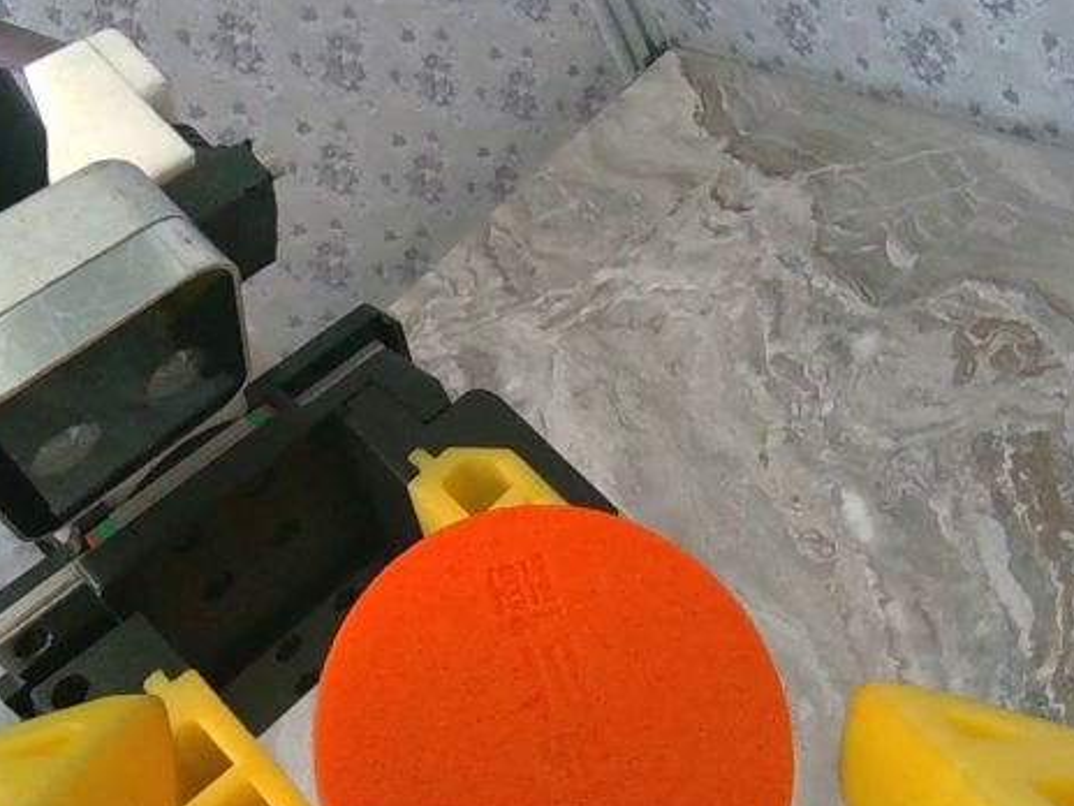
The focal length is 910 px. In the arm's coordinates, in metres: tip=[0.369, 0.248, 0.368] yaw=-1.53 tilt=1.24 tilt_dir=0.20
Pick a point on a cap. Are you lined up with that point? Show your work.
Cap: at (554, 723)
Where the gripper would land if lowered vertically: (508, 732)
Offset right in the picture ≈ 0.006 m
Offset up in the picture ≈ -0.001 m
Picture right, in the arm's axes = (cos(yaw), sin(yaw)) = (cos(-1.53), sin(-1.53)) = (0.041, -0.999)
Picture up, in the arm's axes = (-sin(yaw), cos(yaw)) = (0.999, 0.041)
Move = offset right × picture right + offset up × picture up = 0.006 × (0.041, -0.999) + (-0.001) × (0.999, 0.041) = (-0.001, -0.006) m
New position = tip + move = (0.369, 0.248) + (-0.001, -0.006) = (0.368, 0.242) m
Length of the move = √((-0.001)² + (-0.006)²) = 0.006 m
Lined up (within 0.02 m)? 0.006 < 0.02, so yes
